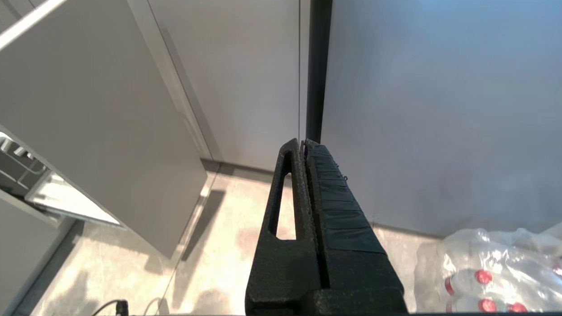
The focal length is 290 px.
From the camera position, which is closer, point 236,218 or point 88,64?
point 88,64

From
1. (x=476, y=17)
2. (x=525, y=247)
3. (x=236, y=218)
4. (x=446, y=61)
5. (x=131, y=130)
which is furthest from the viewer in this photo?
(x=236, y=218)

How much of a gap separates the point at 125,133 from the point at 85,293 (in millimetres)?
629

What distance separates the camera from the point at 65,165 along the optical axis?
1.523 ft

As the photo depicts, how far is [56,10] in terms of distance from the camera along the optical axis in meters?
0.412

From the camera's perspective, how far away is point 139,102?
60.4cm

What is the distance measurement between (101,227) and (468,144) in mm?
1112

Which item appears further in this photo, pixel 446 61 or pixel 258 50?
pixel 258 50

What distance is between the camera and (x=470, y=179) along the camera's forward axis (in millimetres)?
646

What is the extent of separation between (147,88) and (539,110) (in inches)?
28.94

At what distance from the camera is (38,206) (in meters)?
0.869

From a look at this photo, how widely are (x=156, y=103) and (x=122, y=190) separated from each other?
0.682 ft

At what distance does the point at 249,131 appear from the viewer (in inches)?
33.11

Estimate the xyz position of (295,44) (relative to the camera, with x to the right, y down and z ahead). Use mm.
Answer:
(29, -226, 582)

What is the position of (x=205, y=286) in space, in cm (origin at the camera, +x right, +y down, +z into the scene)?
(-23.1, 39.3, 87.6)

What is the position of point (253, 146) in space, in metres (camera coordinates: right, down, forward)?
(-0.088, -0.034, 0.900)

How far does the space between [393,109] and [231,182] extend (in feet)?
2.233

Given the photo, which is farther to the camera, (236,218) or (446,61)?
(236,218)

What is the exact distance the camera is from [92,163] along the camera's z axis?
1.669ft

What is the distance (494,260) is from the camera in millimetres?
708

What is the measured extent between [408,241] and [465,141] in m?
0.456

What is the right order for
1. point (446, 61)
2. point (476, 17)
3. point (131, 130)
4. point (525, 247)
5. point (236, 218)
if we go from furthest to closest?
point (236, 218), point (525, 247), point (131, 130), point (446, 61), point (476, 17)

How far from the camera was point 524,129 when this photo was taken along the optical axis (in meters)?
0.510
